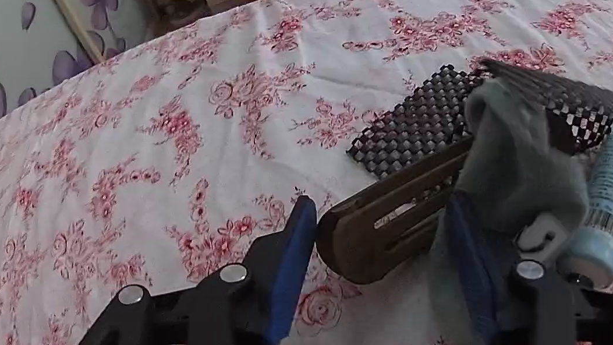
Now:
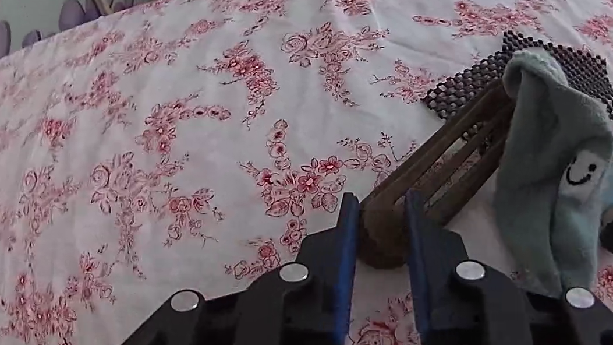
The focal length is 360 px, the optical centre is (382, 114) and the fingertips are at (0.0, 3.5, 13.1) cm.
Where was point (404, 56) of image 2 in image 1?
[328, 92]
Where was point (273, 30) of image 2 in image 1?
[204, 80]
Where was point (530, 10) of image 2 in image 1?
[478, 13]
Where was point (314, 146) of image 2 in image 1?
[231, 206]
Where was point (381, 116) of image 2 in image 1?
[296, 168]
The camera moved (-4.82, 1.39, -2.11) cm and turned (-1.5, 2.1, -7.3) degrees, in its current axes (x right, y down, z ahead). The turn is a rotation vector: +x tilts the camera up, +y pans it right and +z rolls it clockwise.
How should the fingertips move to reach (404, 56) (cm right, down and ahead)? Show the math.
Same point in image 1: (328, 92)
Lens distortion: small
With the camera's turn undone = (328, 92) rotated by (1.5, -2.1, 7.3) degrees = (318, 75)
Parallax in x = 318 - 404 = -86 px
Pixels from centre = 318 - 382 = -64 px
Depth = (focal length · move right - pixels from centre · move ahead) / parallax = (360 · (-4.82) - (-64) · (-2.11)) / (-86) = (-1735.2 - 135.04) / (-86) = -1870.24 / (-86) = 21.7 cm
Right of the camera = (x - centre x) · depth / focal length = (404 - 382) · 21.7 / 360 = 1.3 cm
Down from the camera = (y - centre y) · depth / focal length = (56 - 114) · 21.7 / 360 = -3.5 cm
Offset = (right, down, depth) - fingertips = (1.3, -3.5, 21.7) - (0.0, 3.5, 13.1) = (1.3, -7.0, 8.6) cm
Is that point where the fingertips would close? no
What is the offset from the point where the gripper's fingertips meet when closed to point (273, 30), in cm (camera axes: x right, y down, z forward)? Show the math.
Same point in image 1: (204, 80)
Lens distortion: too large to triangulate
Estimated depth ≈ 23.6 cm
Right of the camera ≈ -7.5 cm
Down from the camera ≈ -5.8 cm
Offset = (right, down, depth) - fingertips = (-7.5, -5.8, 23.6) - (0.0, 3.5, 13.1) = (-7.5, -9.3, 10.5) cm
Is that point where the fingertips would close? no
